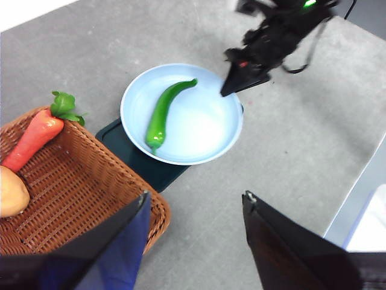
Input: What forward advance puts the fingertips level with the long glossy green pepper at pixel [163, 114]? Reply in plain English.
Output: I'd say 365 mm.
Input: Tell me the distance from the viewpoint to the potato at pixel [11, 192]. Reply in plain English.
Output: Roughly 368 mm from the viewpoint.
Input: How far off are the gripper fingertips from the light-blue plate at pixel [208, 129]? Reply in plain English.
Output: It measures 395 mm.
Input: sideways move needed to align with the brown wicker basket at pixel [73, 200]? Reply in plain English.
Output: Roughly 189 mm to the left.
